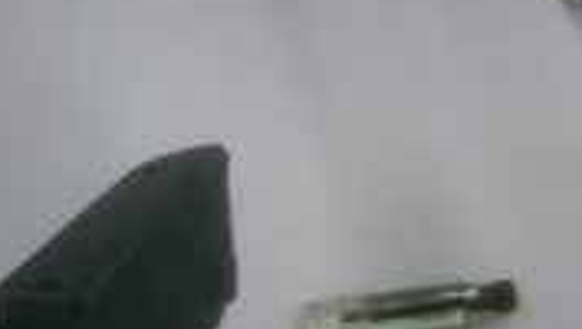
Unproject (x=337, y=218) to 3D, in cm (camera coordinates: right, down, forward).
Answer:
(1.3, 1.4, 18.9)

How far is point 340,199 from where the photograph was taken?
0.629 ft

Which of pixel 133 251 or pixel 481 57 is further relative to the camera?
pixel 481 57

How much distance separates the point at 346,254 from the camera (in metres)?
0.185

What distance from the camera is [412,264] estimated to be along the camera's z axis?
0.183 metres

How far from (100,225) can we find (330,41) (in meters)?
0.143

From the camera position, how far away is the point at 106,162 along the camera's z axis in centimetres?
20.2

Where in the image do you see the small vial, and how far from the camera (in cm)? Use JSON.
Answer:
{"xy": [406, 317], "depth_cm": 17.4}

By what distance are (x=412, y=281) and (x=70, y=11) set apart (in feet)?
0.417

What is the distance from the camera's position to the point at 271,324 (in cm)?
17.9

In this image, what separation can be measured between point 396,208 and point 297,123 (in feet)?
0.122

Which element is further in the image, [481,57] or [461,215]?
[481,57]

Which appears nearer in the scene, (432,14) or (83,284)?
(83,284)

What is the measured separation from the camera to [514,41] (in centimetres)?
20.9

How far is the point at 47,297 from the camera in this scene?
0.068 metres

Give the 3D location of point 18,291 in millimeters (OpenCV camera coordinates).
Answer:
(-23, 11, 69)

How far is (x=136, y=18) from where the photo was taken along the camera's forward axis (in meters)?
0.222

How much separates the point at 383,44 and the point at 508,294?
0.084 meters
